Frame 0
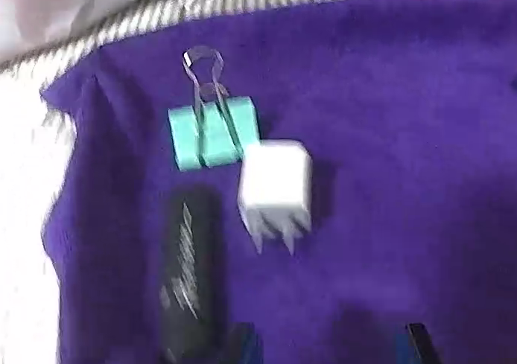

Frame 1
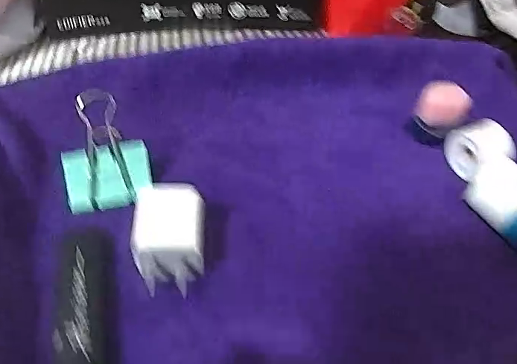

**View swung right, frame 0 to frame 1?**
Yes.

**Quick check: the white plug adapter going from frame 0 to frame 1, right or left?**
Left.

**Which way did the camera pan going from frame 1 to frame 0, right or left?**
Left.

